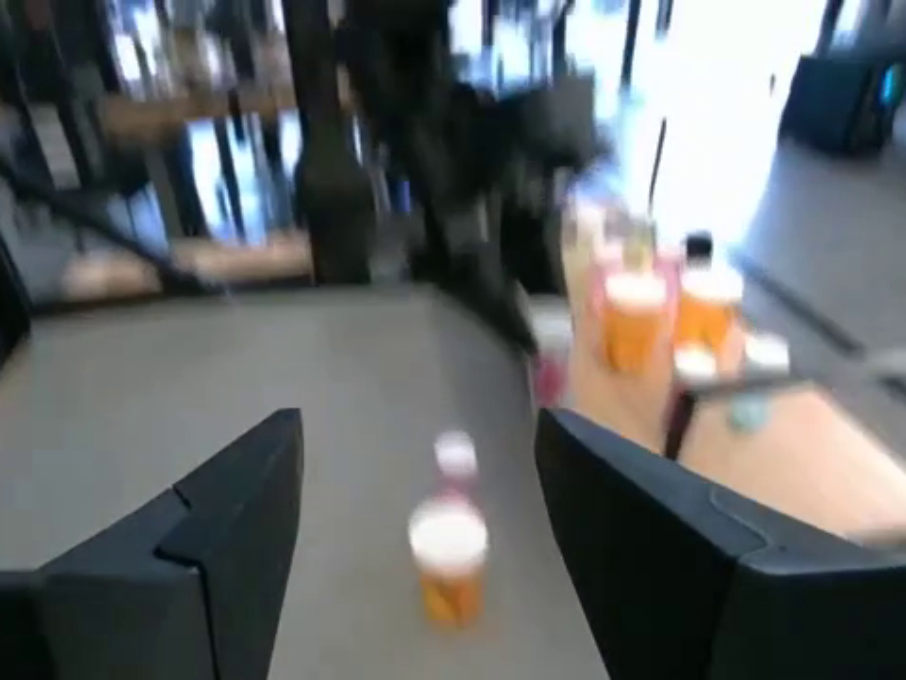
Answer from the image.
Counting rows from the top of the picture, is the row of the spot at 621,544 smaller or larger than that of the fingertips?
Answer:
Larger
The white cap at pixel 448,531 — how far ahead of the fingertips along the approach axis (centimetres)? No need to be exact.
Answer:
20 centimetres
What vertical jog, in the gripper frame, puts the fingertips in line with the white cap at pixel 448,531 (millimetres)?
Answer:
Down by 174 millimetres
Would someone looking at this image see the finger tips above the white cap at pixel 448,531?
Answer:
Yes
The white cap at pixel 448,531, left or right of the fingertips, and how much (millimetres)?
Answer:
Right by 35 millimetres
